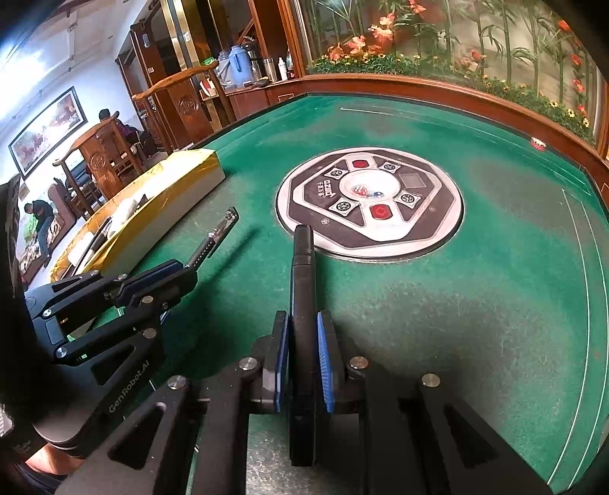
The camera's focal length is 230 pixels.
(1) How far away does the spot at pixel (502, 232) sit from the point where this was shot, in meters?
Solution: 0.154 m
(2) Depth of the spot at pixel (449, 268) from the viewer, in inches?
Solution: 5.7 in
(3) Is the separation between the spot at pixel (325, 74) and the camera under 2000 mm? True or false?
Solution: true
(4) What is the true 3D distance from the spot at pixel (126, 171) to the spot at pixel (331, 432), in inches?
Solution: 149.6 in
